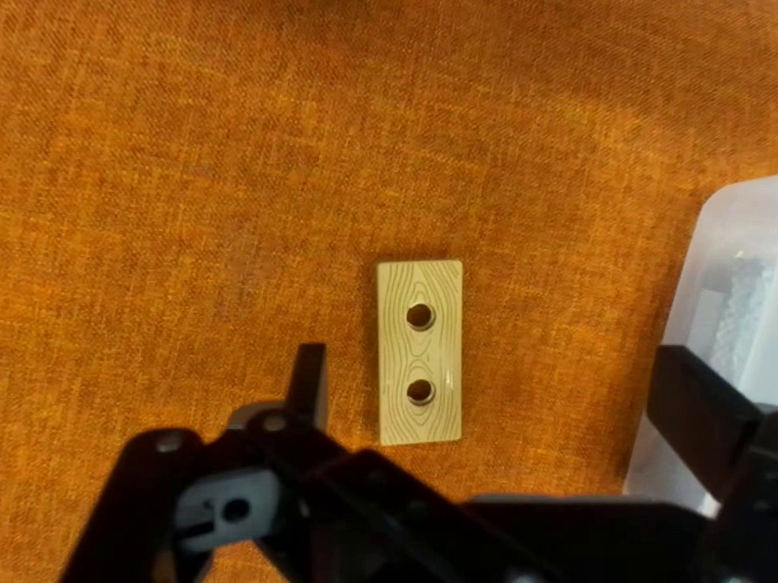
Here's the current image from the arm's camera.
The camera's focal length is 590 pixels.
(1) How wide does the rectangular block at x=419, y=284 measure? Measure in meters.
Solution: 0.040
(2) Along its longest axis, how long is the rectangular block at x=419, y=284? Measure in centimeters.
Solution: 8.9
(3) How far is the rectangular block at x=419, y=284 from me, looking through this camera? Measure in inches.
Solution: 10.9
